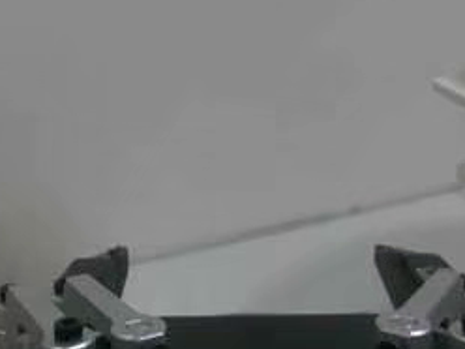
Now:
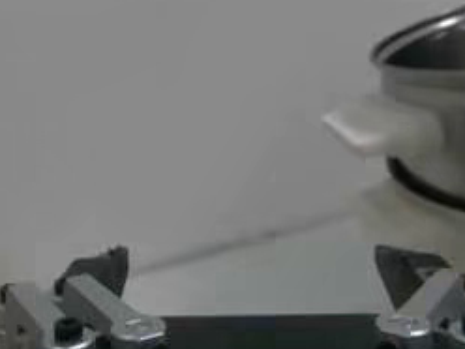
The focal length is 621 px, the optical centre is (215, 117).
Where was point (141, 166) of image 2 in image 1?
[227, 136]
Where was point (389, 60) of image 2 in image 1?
out of view
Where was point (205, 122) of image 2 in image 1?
[293, 93]
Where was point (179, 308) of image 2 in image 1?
[264, 278]
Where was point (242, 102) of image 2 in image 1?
[332, 73]
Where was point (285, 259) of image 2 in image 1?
[373, 235]
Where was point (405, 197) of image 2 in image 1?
out of view
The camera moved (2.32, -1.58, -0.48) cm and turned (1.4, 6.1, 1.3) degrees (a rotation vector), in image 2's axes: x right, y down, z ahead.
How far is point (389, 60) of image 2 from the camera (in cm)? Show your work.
Same point in image 1: out of view, so can't triangulate
Depth by eye ~ 40.9 cm
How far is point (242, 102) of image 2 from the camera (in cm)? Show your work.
Same point in image 1: (332, 73)
Lens distortion: small
Without the rotation = (332, 73) rotated by (-1.4, -6.1, -1.3) degrees = (264, 87)
Shift in x = 264 - 242 = 22 px
Pixels from centre = 264 - 215 = 49 px
Depth = (focal length * move right - pixels from centre * move ahead) / shift = (621 * 2.32 - 49 * (-0.48)) / 22 = (1440.72 - (-23.52)) / 22 = 1464.24 / 22 = 66.6 cm
